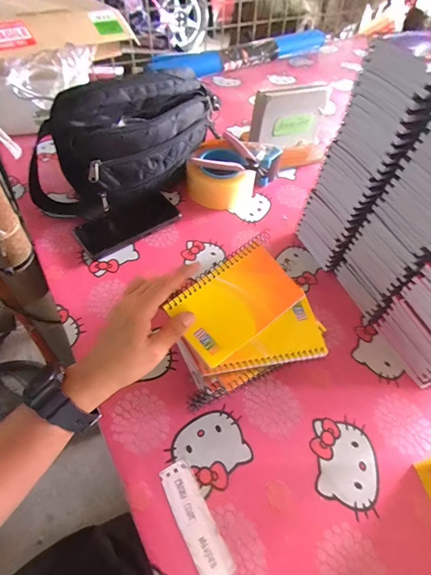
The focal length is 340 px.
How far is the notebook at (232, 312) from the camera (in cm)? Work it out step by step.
Edges: (186, 341), (279, 265)
True size: about 12.8 cm
Size in the image = sqrt((279 - 186)^2 + (341 - 265)^2) = 120 px
Distance = focal length * true size / size in the image = 340 * 12.8 / 120 = 36.3 cm
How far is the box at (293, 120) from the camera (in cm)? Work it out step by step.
Edges: (252, 112), (324, 111)
True size: about 14.1 cm
Size in the image = sqrt((324 - 252)^2 + (112 - 111)^2) = 72 px
Distance = focal length * true size / size in the image = 340 * 14.1 / 72 = 66.6 cm
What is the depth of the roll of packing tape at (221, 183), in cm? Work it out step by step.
Edges: (220, 139), (220, 210)
True size: about 12.8 cm
Size in the image = 210 - 139 = 71 px
Distance = focal length * true size / size in the image = 340 * 12.8 / 71 = 61.3 cm
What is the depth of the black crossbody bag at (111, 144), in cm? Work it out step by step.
Edges: (29, 168), (219, 105)
True size: about 32.5 cm
Size in the image = sqrt((219 - 29)^2 + (168 - 105)^2) = 200 px
Distance = focal length * true size / size in the image = 340 * 32.5 / 200 = 55.2 cm
